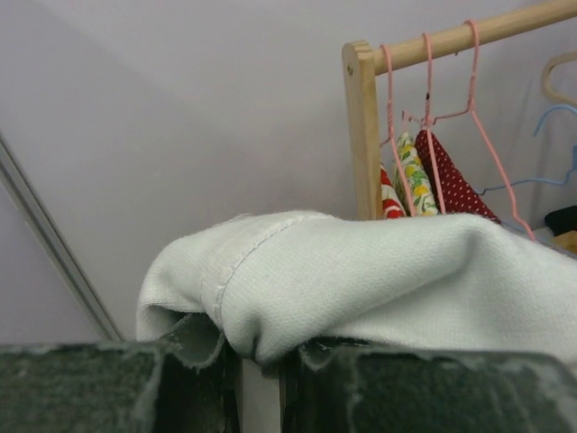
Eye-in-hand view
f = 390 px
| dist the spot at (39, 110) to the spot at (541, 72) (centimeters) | 93.3 |
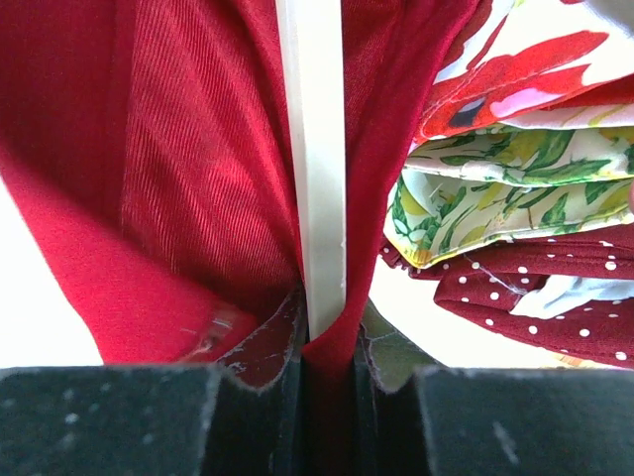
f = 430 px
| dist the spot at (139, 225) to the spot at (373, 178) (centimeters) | 6.8 |
